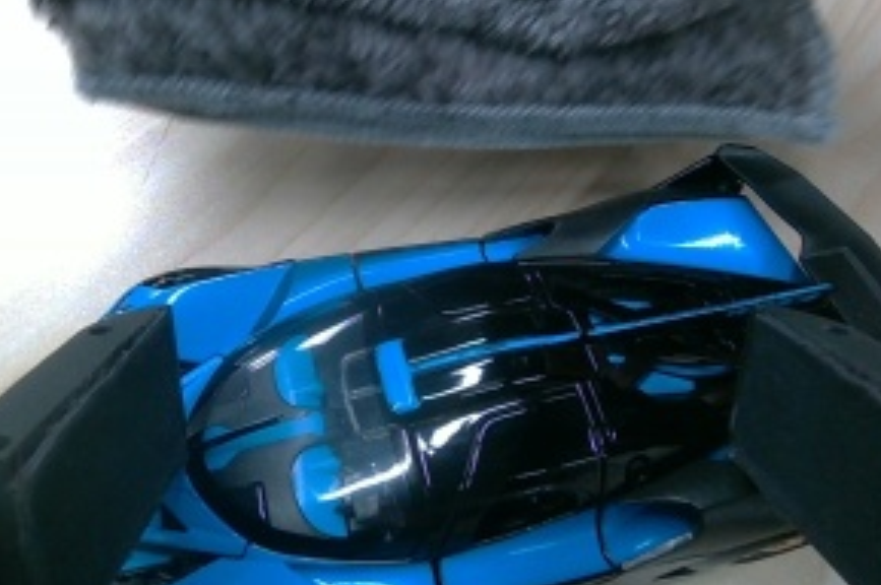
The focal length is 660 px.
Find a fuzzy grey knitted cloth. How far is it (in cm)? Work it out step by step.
Position in the image: (324, 31)
Edge pixels: (65, 39), (824, 39)
Size in pixels = 824 - 65 = 759 px
True size ≈ 14.6 cm
Depth = focal length × true size / size in pixels = 660 × 14.6 / 759 = 12.7 cm
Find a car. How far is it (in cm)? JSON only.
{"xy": [461, 473], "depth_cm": 8.9}
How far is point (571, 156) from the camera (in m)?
0.17
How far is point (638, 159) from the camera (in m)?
0.17
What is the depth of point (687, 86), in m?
0.13
